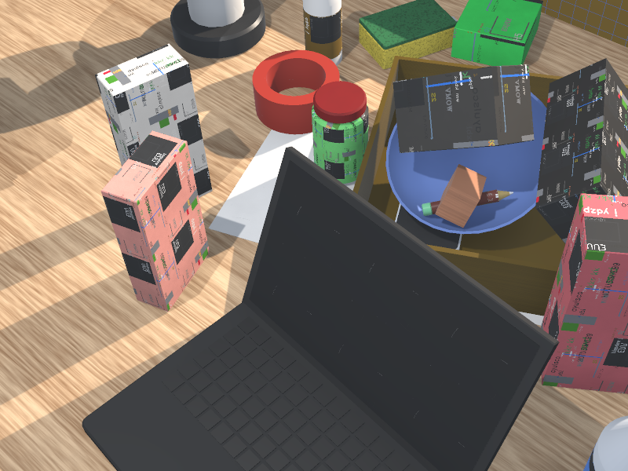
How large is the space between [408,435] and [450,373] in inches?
3.40

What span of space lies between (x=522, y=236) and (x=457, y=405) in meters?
0.289

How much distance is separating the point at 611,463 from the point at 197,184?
55.2 cm

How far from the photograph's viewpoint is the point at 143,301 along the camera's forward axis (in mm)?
886

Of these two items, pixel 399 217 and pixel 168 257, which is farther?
pixel 399 217

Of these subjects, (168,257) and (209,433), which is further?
(168,257)

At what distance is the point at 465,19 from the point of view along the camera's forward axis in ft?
3.675

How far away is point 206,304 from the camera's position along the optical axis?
34.81 inches

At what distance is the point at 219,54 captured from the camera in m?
1.153

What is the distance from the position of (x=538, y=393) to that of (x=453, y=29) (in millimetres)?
548

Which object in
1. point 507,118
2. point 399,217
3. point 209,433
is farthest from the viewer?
point 399,217

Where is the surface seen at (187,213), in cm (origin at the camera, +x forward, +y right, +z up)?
(85.0, -13.0, 2.2)

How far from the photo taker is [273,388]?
802 millimetres

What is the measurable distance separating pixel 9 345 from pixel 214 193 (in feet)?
0.942

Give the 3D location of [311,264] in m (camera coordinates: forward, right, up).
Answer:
(0.785, -0.003, -0.027)

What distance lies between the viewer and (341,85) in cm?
94.0

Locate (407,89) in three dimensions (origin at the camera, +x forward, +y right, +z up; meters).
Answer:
(0.902, 0.102, 0.158)

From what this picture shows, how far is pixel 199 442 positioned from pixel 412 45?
0.618 metres

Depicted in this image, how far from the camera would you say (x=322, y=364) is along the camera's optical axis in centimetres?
80.6

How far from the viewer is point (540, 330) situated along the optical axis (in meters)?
0.634

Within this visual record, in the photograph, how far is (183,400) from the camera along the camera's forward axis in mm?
795

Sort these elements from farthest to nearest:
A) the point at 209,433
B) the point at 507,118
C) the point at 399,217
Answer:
1. the point at 399,217
2. the point at 507,118
3. the point at 209,433
